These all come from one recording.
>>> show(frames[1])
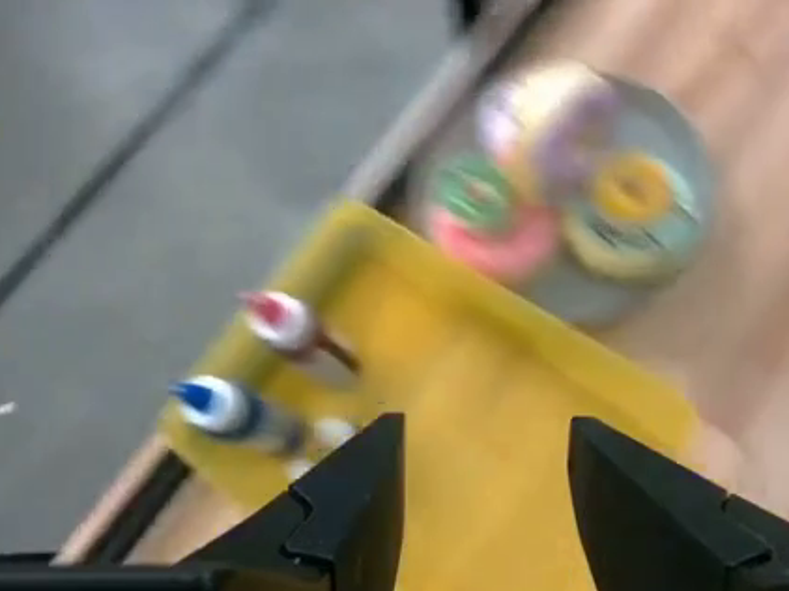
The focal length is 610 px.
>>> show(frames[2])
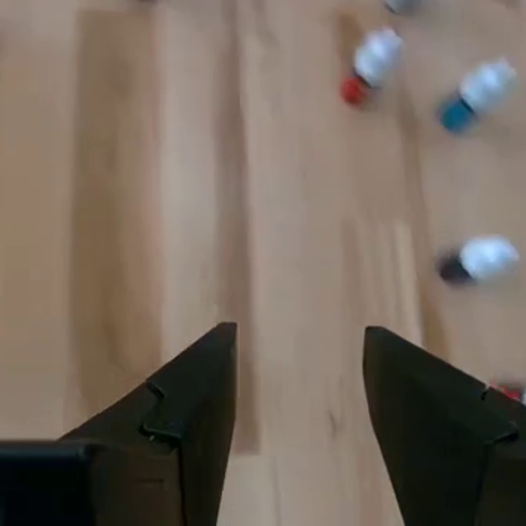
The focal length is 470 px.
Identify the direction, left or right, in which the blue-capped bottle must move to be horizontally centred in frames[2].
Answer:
left
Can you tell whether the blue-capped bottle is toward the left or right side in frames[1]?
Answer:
left
